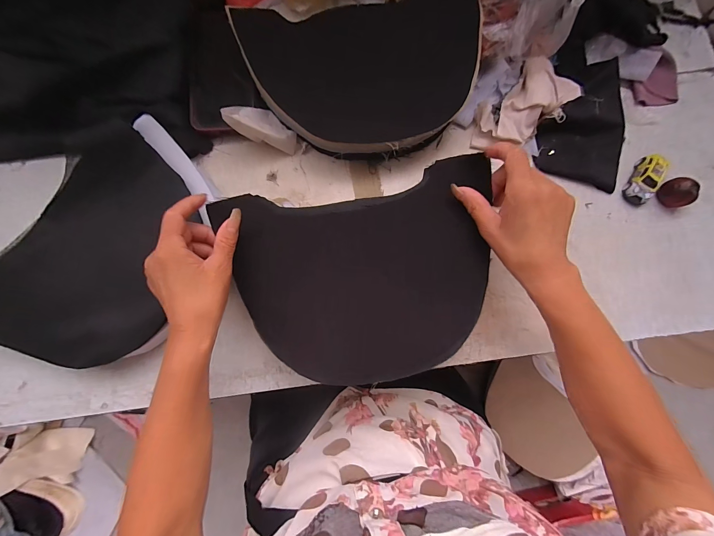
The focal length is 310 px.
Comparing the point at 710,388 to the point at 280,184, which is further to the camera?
the point at 710,388

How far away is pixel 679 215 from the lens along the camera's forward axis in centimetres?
39.1

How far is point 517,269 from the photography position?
28.3 centimetres

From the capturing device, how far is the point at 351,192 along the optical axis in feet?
1.288

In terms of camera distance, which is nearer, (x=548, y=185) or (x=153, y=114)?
(x=548, y=185)

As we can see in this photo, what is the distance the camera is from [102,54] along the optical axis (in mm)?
373

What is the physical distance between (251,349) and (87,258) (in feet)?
0.681

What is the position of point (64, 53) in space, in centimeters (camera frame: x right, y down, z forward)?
(-34.9, -25.5, 36.6)

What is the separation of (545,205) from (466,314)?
0.119 meters

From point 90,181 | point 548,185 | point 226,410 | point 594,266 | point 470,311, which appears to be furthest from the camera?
point 226,410

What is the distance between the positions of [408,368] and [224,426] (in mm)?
660

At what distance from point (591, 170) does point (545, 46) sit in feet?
0.531

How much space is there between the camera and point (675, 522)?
8.34 inches

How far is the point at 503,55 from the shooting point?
384 mm

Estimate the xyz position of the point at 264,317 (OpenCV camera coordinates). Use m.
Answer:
(-0.094, 0.051, 0.314)

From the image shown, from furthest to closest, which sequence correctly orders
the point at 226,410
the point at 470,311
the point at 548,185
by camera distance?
the point at 226,410 > the point at 470,311 > the point at 548,185

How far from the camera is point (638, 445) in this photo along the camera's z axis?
25.9 centimetres

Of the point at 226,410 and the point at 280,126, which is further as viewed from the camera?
the point at 226,410

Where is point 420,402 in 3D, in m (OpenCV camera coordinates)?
(0.089, 0.190, 0.433)

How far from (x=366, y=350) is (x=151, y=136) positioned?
355 mm

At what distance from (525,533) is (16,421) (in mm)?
522

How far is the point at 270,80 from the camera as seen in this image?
0.383m

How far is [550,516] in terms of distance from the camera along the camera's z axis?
640 mm
